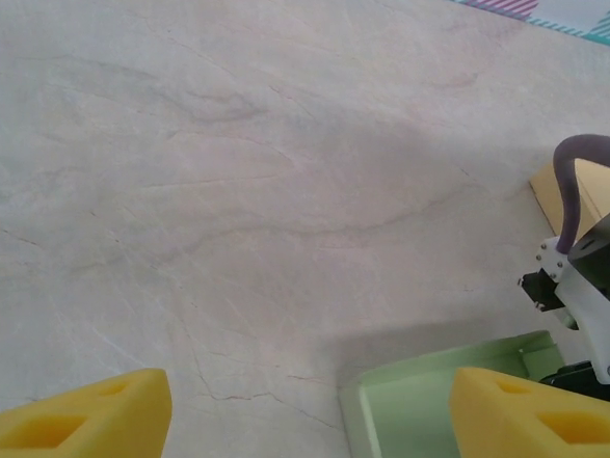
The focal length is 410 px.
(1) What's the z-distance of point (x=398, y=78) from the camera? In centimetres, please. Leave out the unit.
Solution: 41.3
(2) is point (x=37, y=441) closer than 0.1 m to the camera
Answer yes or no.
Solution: yes
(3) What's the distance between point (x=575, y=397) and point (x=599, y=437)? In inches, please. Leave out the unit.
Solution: 0.3
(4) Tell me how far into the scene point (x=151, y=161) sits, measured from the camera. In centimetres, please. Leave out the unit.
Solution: 31.7
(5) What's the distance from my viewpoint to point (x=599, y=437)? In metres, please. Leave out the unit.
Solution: 0.066
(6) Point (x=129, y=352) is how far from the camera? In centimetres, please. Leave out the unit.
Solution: 25.3
